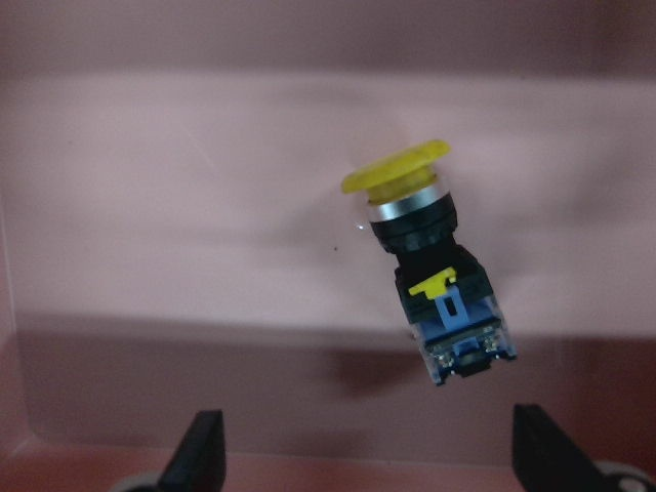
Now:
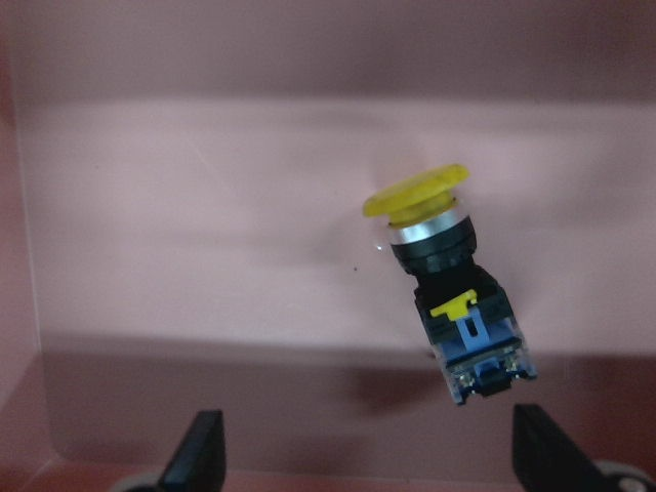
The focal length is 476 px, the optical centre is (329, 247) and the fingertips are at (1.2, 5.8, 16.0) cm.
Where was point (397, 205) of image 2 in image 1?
[375, 180]
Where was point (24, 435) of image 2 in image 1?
out of view
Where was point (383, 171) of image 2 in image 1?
[364, 148]
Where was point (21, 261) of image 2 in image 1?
out of view
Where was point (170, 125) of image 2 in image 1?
[153, 101]
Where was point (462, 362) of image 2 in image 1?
[441, 342]
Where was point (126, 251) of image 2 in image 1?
[106, 234]
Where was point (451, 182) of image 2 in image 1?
[431, 157]
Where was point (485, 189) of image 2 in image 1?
[468, 167]
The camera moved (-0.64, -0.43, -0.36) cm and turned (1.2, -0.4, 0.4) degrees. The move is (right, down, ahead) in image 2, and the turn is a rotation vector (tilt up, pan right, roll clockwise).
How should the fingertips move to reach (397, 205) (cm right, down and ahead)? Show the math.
In image 1: (375, 180)
Lens distortion: small
With the camera's turn undone = (375, 180) rotated by (-1.2, 0.4, -0.4) degrees = (378, 190)
Parallax in x = 378 - 397 = -19 px
Pixels from centre = 378 - 329 = 49 px
Depth = (focal length * move right - pixels from centre * move ahead) / parallax = (476 * (-0.64) - 49 * (-0.36)) / (-19) = (-304.64 - (-17.64)) / (-19) = -287 / (-19) = 15.1 cm
Right of the camera = (x - centre x) * depth / focal length = (397 - 329) * 15.1 / 476 = 2.2 cm
Down from the camera = (y - centre y) * depth / focal length = (205 - 247) * 15.1 / 476 = -1.3 cm
Offset = (right, down, depth) - fingertips = (2.2, -1.3, 15.1) - (1.2, 5.8, 16.0) = (1.0, -7.1, -0.9) cm
Between the fingers? no
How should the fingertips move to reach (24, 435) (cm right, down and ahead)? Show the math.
In image 1: out of view, so can't triangulate
Depth ≈ 20.4 cm
Right of the camera = (x - centre x) * depth / focal length = (24 - 329) * 20.4 / 476 = -13.1 cm
Down from the camera = (y - centre y) * depth / focal length = (435 - 247) * 20.4 / 476 = 8.1 cm
Offset = (right, down, depth) - fingertips = (-13.1, 8.1, 20.4) - (1.2, 5.8, 16.0) = (-14.3, 2.3, 4.4) cm
Between the fingers? no
